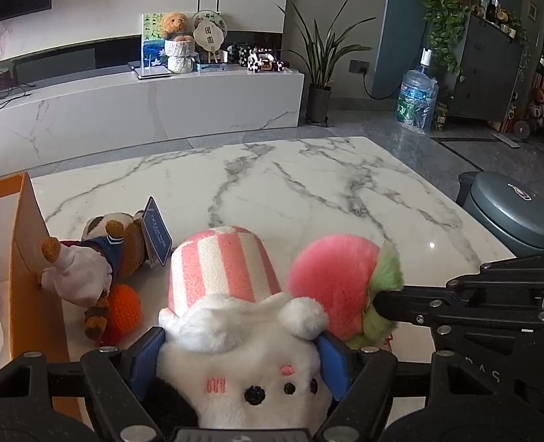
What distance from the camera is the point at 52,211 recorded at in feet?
1.283

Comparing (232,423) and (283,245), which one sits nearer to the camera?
(232,423)

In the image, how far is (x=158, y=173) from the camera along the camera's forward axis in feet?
1.597

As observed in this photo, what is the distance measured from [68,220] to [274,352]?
36.6cm

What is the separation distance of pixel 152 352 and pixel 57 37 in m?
1.700

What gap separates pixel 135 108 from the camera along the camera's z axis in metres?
1.377

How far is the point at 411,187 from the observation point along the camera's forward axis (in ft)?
1.827

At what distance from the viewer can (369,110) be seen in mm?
2348

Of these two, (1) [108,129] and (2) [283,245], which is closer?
(2) [283,245]

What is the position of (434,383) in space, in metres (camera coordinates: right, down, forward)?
(0.042, 0.039, 0.073)

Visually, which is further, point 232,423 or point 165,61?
point 165,61

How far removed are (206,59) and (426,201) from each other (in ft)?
4.476

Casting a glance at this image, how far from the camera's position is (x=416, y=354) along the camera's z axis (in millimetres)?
284

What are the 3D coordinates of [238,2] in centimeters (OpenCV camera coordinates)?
(-14.6, -114.0, 153.5)

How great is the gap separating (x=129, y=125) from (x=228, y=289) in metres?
1.479

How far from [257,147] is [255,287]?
484 millimetres

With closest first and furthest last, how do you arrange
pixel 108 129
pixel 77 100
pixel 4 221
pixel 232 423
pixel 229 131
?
1. pixel 232 423
2. pixel 4 221
3. pixel 77 100
4. pixel 108 129
5. pixel 229 131

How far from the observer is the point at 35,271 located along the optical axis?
0.690ft

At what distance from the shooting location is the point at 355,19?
189.8 centimetres

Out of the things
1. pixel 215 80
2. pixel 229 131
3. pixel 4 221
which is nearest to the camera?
pixel 4 221

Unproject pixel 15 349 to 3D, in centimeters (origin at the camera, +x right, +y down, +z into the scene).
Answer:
(-12.0, 5.8, 12.1)

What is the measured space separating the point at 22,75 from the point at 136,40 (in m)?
0.589

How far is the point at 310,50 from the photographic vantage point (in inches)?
67.43
